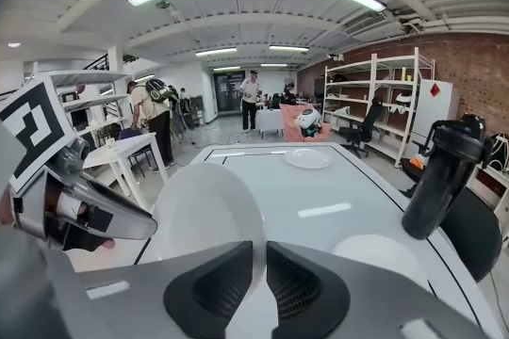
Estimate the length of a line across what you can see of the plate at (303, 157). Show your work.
Physical size ≈ 15.3 cm
Opposite edges: (284, 155), (329, 160)
Size in the image = sqrt((329 - 284)^2 + (160 - 155)^2) = 45 px
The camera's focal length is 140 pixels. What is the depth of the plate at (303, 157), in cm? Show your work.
Depth = focal length * physical size / size in the image = 140 * 15.3 / 45 = 47.6 cm
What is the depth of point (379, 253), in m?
0.16
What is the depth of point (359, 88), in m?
3.03
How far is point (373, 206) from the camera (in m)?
0.25
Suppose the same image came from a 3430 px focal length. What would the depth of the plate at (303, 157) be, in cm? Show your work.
Depth = focal length * physical size / size in the image = 3430 * 15.3 / 45 = 1166.2 cm
